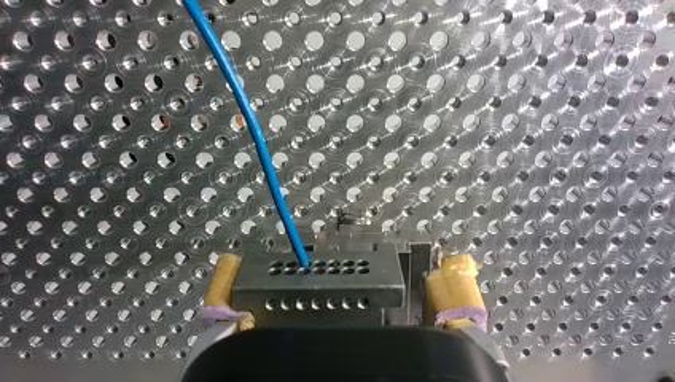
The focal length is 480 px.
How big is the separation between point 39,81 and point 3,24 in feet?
0.099

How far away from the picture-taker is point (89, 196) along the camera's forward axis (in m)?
0.271

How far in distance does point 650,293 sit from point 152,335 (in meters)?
0.323

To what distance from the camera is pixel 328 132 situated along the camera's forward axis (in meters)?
0.261

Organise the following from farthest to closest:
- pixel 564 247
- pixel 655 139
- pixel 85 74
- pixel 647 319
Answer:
pixel 647 319
pixel 564 247
pixel 655 139
pixel 85 74

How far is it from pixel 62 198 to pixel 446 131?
0.218m

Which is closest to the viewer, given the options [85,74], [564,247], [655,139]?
[85,74]

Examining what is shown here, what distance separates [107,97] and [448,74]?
0.178m

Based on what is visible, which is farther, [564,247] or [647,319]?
[647,319]

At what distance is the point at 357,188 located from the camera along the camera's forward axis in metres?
0.275

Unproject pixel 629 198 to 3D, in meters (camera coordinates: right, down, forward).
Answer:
(0.171, -0.004, 0.285)

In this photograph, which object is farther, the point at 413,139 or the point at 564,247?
the point at 564,247

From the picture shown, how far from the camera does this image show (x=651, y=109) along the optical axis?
0.263 m

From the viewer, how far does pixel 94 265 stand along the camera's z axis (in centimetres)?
28.8

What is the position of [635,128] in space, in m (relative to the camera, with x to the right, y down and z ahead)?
(0.165, -0.042, 0.267)

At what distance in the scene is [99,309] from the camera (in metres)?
0.302

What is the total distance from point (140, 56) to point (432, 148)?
160mm

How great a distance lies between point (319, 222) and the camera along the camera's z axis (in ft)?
0.927

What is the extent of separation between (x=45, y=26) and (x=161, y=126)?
0.232ft

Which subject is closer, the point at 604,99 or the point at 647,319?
the point at 604,99

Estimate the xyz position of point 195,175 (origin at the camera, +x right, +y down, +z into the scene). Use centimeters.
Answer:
(-8.1, -1.6, 27.0)

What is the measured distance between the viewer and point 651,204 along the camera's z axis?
0.287 m

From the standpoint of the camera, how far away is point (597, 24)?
0.243m
